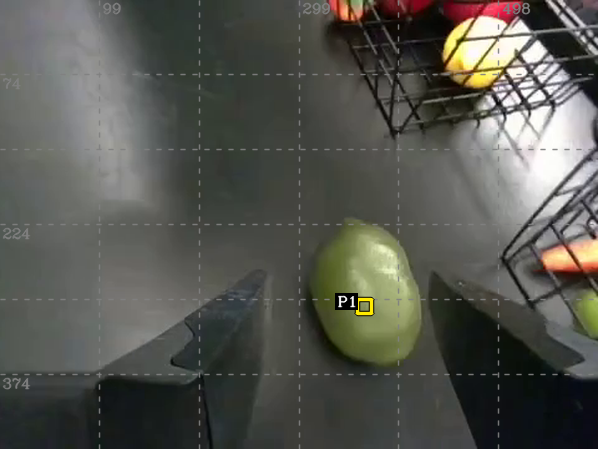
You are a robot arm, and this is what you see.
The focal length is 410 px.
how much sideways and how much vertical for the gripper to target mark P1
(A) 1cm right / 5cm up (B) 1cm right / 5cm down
(B) 1cm right / 5cm down
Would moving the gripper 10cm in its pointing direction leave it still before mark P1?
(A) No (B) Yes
(A) No
